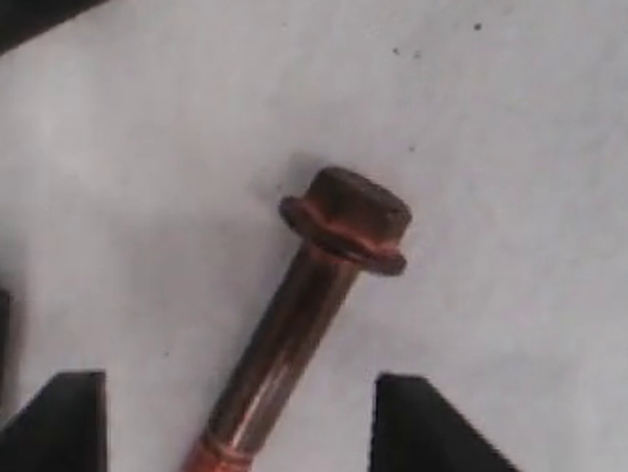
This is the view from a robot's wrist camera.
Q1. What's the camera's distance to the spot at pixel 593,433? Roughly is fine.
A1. 16 cm.

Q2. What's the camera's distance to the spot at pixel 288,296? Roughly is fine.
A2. 14 cm.

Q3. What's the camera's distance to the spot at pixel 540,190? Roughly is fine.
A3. 15 cm.

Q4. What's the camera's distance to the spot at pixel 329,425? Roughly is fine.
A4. 16 cm.

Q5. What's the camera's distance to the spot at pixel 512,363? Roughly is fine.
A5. 16 cm.

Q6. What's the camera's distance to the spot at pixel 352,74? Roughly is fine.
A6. 15 cm.

